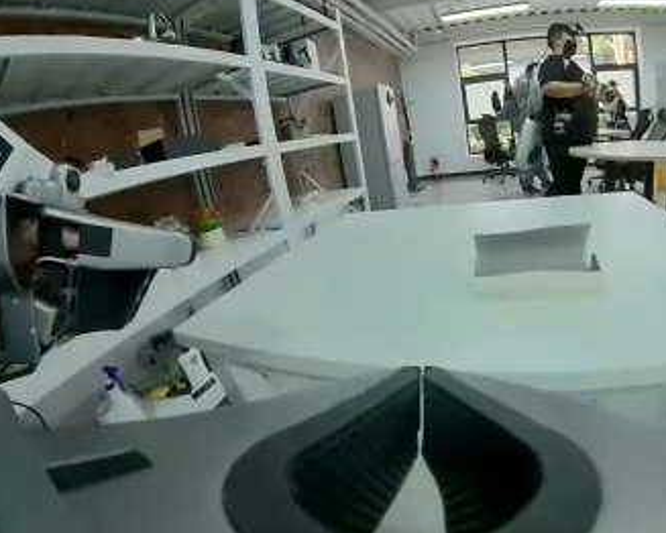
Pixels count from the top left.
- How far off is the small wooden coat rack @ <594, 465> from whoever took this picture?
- not in the image
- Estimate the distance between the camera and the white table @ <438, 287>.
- 40.1cm
